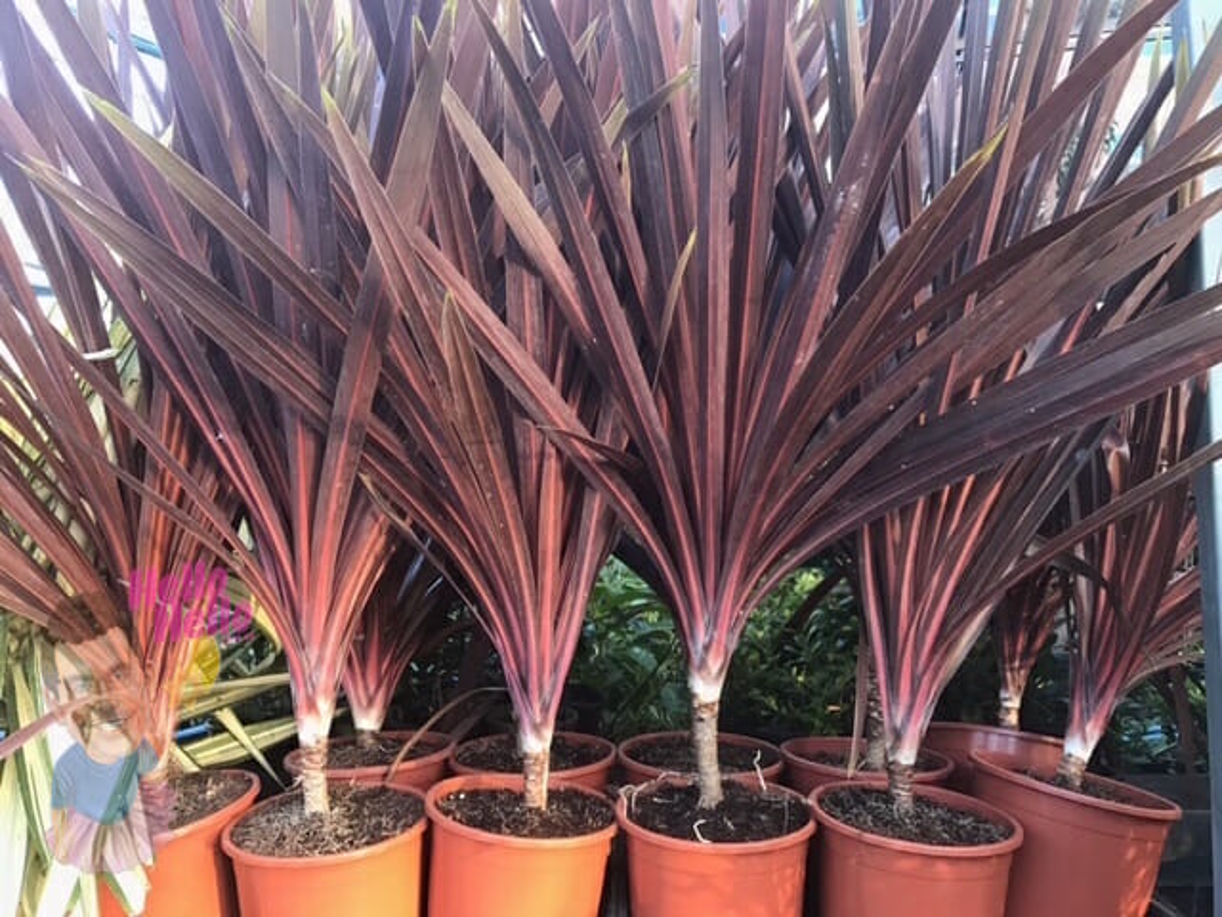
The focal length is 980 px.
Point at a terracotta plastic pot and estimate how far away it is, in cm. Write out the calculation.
Position in the image: (833, 774)
Endpoints: (785, 761), (951, 770)
Apparent size = sqrt((951 - 785)^2 + (770 - 761)^2) = 166 px
Physical size ≈ 20.8 cm
Depth = focal length * physical size / apparent size = 980 * 20.8 / 166 = 122.8 cm
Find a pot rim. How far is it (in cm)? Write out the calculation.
Position in the image: (1083, 799)
Endpoints: (972, 763), (1182, 816)
Apparent size = sqrt((1182 - 972)^2 + (816 - 763)^2) = 217 px
Physical size ≈ 24.2 cm
Depth = focal length * physical size / apparent size = 980 * 24.2 / 217 = 109.3 cm
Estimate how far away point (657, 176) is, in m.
0.976
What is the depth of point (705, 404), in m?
0.978
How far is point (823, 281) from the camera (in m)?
0.927
